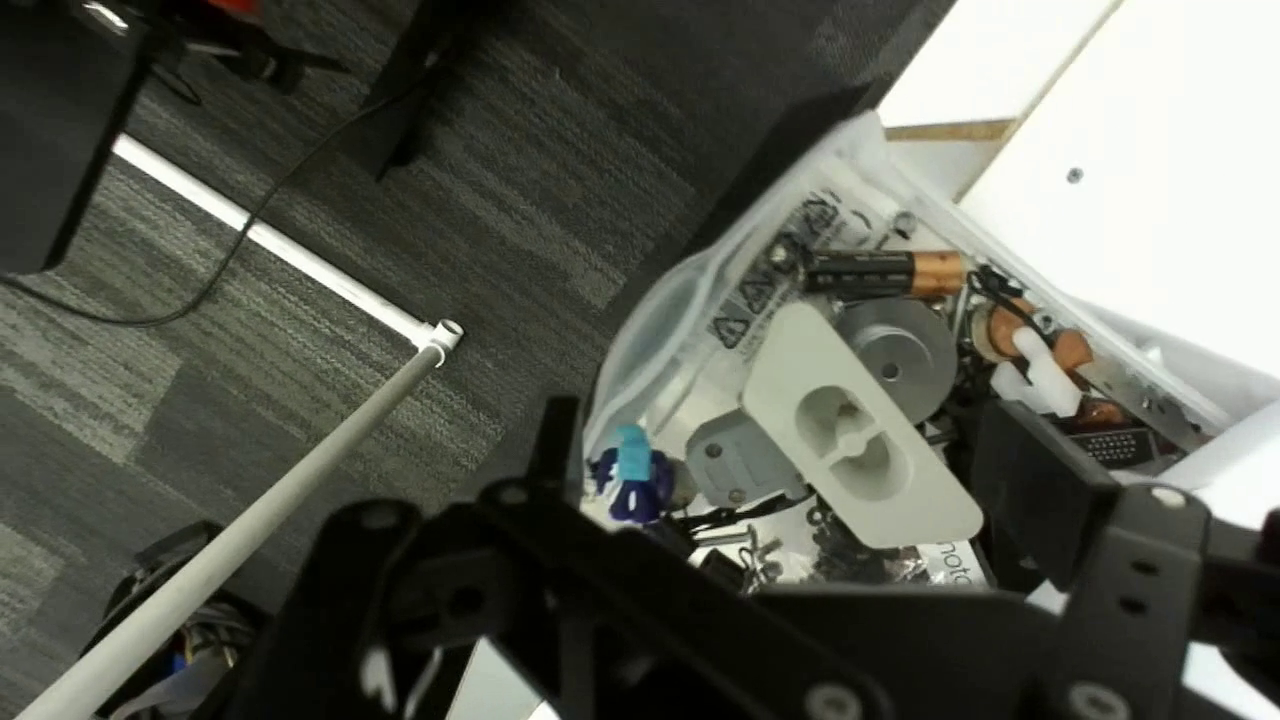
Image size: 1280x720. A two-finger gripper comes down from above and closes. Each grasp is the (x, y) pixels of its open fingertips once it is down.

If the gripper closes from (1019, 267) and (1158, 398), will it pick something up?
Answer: No

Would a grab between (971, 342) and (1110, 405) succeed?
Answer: Yes

